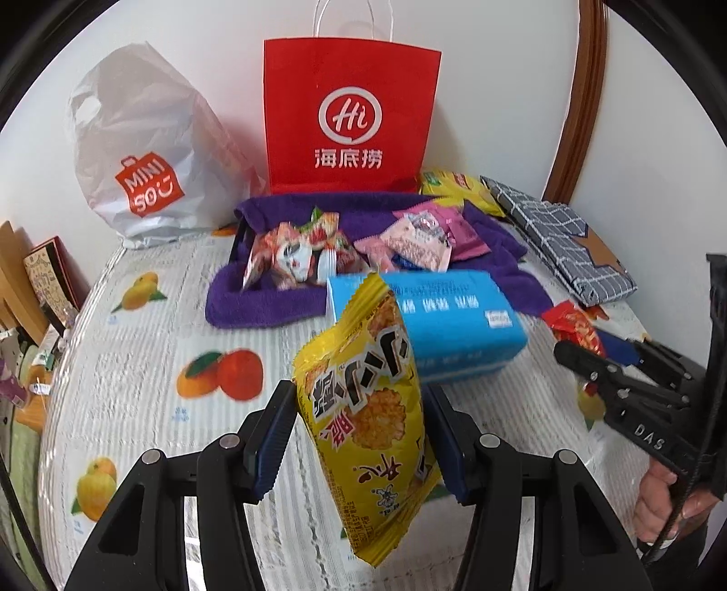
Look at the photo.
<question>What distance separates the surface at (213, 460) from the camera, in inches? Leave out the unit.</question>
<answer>2.5</answer>
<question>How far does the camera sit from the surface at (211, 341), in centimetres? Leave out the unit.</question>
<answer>23.8</answer>
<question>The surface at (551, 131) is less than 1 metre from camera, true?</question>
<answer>yes</answer>
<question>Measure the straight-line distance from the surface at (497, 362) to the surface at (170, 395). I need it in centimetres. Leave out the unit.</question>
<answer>28.4</answer>
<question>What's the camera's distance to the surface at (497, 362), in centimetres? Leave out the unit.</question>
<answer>21.6</answer>
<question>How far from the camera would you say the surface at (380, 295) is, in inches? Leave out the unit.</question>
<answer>3.6</answer>
